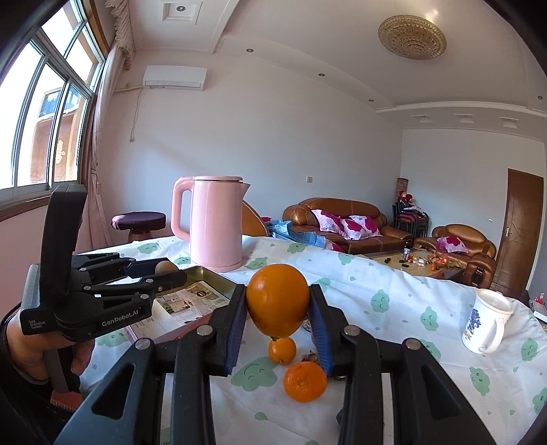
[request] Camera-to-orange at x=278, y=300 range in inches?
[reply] 4 inches
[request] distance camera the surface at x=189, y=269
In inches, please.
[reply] 15 inches
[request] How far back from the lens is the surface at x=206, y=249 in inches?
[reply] 19 inches
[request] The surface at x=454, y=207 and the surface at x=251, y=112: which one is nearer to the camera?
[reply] the surface at x=251, y=112
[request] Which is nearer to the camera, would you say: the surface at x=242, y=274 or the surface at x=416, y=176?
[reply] the surface at x=242, y=274
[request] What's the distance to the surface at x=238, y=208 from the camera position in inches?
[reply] 20 inches
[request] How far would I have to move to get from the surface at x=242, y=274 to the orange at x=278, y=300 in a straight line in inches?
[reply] 16 inches
